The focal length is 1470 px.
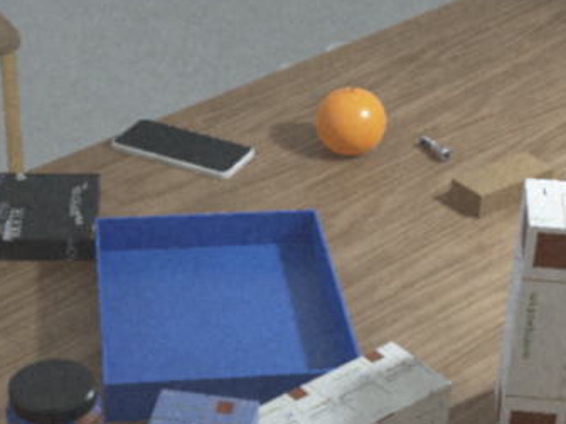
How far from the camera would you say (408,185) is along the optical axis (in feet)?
5.008

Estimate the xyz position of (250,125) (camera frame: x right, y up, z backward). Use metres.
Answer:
(-0.036, 0.096, -1.631)

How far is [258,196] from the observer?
1.497 metres

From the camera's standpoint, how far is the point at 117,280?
1.349 meters

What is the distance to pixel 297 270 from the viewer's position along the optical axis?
137.5 cm

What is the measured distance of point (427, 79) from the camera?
1.748 meters

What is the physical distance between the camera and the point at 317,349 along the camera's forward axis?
1.267m

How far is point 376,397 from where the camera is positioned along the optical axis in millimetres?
1103

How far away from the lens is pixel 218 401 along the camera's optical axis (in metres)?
0.942

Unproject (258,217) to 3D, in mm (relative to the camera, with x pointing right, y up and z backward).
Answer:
(-23, -6, -1395)

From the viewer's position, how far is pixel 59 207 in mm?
1415
